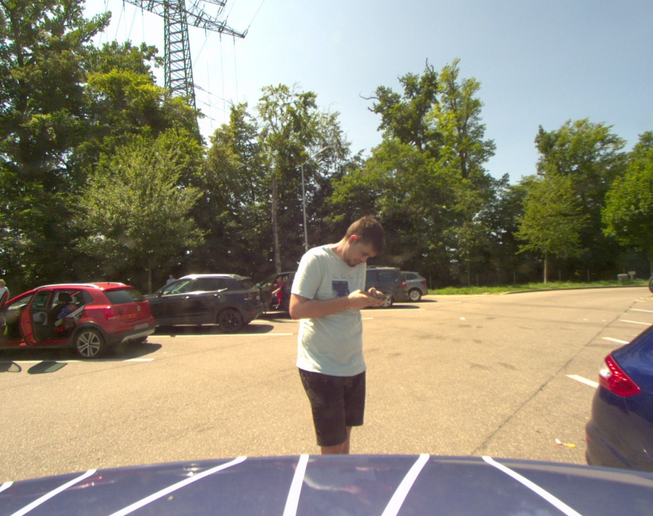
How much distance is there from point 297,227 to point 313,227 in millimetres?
1660

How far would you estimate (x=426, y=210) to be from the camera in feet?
89.0

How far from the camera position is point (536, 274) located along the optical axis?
3605 cm

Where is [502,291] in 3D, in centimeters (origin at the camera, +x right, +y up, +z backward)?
(1090, -212, -2278)

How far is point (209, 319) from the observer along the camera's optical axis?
9266 millimetres

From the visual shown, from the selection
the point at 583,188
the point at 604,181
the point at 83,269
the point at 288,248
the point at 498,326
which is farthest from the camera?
the point at 604,181

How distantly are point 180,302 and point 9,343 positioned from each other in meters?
3.60

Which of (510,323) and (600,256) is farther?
(600,256)

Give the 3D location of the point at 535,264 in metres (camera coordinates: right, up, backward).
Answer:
(21.76, -0.71, -38.60)

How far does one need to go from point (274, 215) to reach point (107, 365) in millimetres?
19689

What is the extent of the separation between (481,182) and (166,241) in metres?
30.9

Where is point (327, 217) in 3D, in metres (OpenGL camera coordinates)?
(-0.01, 3.45, -31.01)

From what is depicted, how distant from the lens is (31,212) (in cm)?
2043

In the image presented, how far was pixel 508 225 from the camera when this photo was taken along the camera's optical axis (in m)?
35.1

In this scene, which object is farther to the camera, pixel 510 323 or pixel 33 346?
pixel 510 323

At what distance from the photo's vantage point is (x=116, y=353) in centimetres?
772

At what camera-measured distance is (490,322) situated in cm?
1111

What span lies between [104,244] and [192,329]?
11.4m

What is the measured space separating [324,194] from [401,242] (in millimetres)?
7403

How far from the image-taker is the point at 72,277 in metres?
20.4

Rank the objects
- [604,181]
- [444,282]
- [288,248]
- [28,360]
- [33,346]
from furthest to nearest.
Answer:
[604,181]
[444,282]
[288,248]
[28,360]
[33,346]

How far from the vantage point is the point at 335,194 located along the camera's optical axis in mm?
27806

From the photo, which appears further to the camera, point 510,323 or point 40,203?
point 40,203
